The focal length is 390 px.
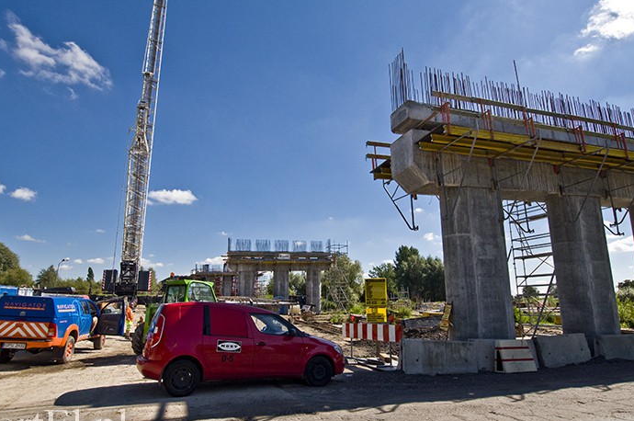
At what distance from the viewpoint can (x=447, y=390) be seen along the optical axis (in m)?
7.50

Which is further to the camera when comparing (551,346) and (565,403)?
(551,346)

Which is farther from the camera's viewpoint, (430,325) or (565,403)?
(430,325)

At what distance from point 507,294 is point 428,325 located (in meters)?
8.62

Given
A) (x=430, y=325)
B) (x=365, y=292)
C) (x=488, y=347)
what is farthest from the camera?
(x=430, y=325)

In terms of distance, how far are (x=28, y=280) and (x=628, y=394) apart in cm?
7154

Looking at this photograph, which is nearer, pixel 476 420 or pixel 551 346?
pixel 476 420

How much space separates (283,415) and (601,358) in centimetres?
1038

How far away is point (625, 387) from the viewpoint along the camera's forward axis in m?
7.77

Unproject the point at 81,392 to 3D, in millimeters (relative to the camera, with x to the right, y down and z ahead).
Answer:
(-4304, 3320, 6994)

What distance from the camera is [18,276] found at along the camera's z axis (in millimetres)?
56646

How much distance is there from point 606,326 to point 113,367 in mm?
14300

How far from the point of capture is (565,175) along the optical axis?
506 inches

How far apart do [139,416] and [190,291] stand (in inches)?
227

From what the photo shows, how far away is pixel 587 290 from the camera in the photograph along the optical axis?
11806 millimetres

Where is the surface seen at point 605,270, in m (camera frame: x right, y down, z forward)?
(9.06, 1.91, 12.24)

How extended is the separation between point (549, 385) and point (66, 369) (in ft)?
36.9

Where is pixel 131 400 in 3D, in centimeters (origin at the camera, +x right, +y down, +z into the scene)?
(-308, 316, 637)

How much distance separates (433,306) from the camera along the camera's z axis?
4400 cm

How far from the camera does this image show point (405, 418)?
5518 millimetres

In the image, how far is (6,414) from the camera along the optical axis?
5.58 metres

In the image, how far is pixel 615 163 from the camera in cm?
1298

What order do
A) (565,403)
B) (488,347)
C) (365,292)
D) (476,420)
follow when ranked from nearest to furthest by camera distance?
1. (476,420)
2. (565,403)
3. (488,347)
4. (365,292)
